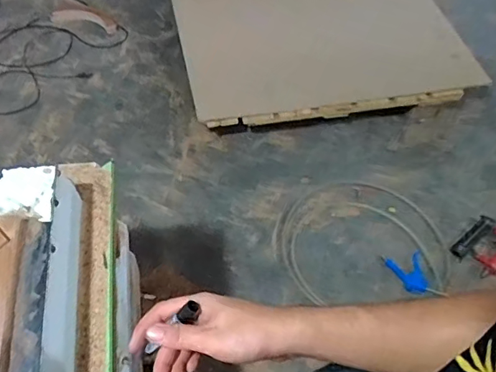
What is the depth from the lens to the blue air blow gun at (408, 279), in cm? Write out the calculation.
Opposite edges: (414, 252), (425, 292)
Physical span parallel to the image plane ≈ 13.9 cm
Span in pixels = √((425 - 414)² + (292 - 252)²) = 41 px
Focal length ≈ 480 px
Depth = focal length × physical span / span in pixels = 480 × 13.9 / 41 = 162.7 cm
